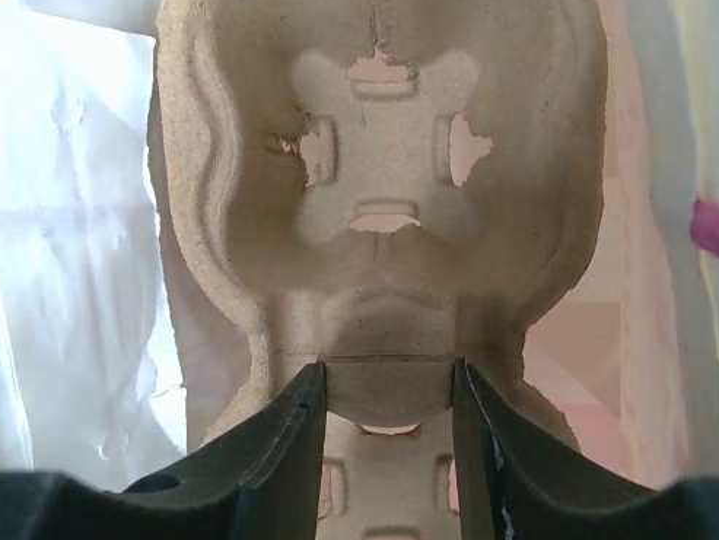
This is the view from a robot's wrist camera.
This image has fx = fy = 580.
the spot at pixel (x=455, y=390) range from camera: 13.3 cm
relative depth the spot at pixel (x=271, y=78) wrt the spot at pixel (x=201, y=89): 2.3 cm
nearer item, the spot at pixel (x=248, y=515) vs the spot at pixel (x=458, y=270): the spot at pixel (x=248, y=515)
range to the spot at pixel (x=527, y=82): 14.8 cm
the spot at pixel (x=519, y=505) z distance from camera: 6.7 cm
dist the spot at pixel (x=201, y=89) to the spot at pixel (x=455, y=390): 9.5 cm
